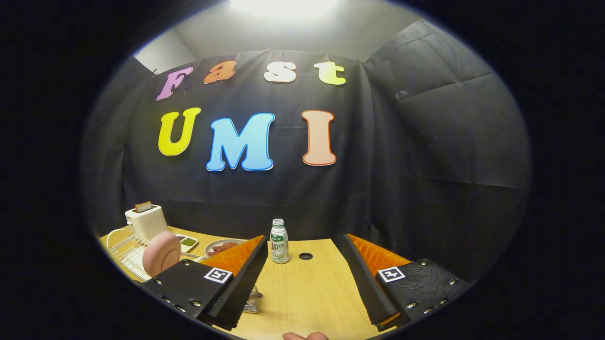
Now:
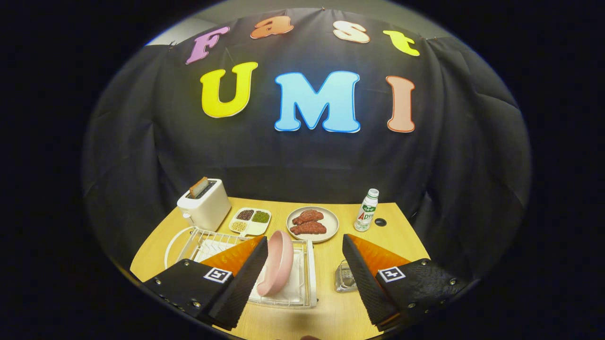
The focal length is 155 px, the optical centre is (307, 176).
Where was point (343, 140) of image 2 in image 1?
[261, 177]
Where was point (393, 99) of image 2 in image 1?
[308, 134]
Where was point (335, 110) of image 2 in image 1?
[252, 150]
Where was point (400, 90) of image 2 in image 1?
[316, 124]
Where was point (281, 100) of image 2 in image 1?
[212, 143]
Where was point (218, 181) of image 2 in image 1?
[158, 207]
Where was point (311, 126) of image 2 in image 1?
[232, 166]
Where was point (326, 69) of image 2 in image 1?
[250, 112]
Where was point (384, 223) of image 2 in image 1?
[310, 257]
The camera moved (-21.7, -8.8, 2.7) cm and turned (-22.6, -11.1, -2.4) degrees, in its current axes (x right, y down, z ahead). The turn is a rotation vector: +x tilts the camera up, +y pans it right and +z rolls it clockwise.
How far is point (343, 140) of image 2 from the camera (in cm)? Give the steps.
Match in image 1: (261, 177)
Lens distortion: too large to triangulate
Depth: about 59.7 cm
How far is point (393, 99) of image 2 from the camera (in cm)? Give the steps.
Match in image 1: (308, 134)
Lens distortion: too large to triangulate
Depth: about 49.8 cm
